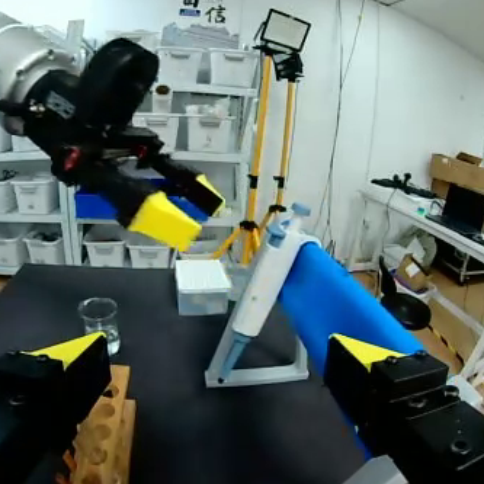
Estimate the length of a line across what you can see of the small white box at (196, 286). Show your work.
True span ≈ 10.8 cm
Edges: (176, 286), (231, 286)
Span in the image = 231 - 176 = 55 px
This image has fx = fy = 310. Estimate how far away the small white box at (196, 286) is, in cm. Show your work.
Distance from the camera = focal length · true span / span in the image = 310 · 10.8 / 55 = 60.9 cm
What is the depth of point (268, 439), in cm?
33.1
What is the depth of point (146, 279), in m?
0.720
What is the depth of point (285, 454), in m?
0.307
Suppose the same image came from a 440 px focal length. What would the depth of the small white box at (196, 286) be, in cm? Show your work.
Distance from the camera = focal length · true span / span in the image = 440 · 10.8 / 55 = 86.4 cm
